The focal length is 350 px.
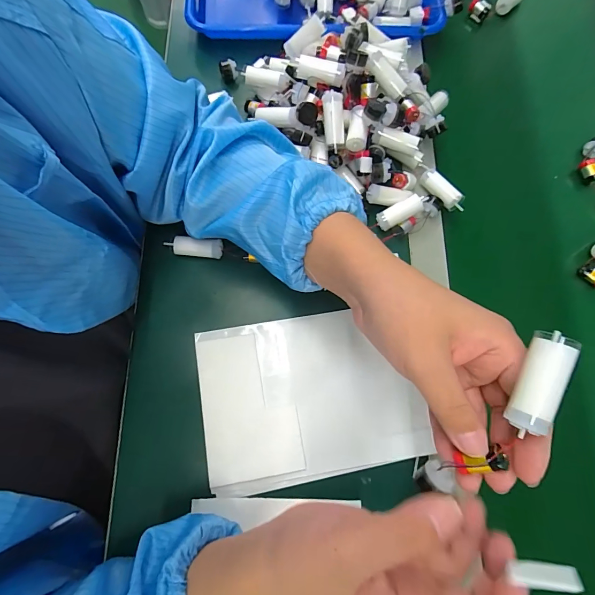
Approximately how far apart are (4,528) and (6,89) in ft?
0.828

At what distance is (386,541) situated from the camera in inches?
6.97

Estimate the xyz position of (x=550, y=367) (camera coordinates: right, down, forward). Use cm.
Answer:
(12.9, 3.6, 17.6)

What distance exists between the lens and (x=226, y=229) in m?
0.293

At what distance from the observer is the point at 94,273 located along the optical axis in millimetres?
255

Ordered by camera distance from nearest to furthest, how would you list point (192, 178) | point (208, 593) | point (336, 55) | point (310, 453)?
point (208, 593) → point (192, 178) → point (310, 453) → point (336, 55)

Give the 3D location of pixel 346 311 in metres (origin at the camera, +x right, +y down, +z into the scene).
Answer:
(0.052, 0.014, 0.366)

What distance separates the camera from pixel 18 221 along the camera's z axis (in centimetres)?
18.6

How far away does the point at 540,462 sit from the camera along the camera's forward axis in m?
0.182

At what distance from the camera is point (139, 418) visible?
0.345m

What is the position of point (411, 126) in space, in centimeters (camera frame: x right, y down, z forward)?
(12.9, -19.4, 39.2)

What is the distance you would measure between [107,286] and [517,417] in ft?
0.965

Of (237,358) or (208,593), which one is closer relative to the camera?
(208,593)

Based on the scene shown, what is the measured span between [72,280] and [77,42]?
0.475 feet

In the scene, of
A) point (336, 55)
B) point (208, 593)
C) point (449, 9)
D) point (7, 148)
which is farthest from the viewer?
point (449, 9)

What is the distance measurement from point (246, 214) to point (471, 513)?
25.9 centimetres

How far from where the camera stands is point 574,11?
24.90 inches

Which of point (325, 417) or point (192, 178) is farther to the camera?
point (325, 417)

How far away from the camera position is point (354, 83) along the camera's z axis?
364 millimetres

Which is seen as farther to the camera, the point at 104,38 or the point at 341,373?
the point at 341,373

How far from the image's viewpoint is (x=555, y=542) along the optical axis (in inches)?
19.24

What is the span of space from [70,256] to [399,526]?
0.254m

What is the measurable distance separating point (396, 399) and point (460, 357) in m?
0.128
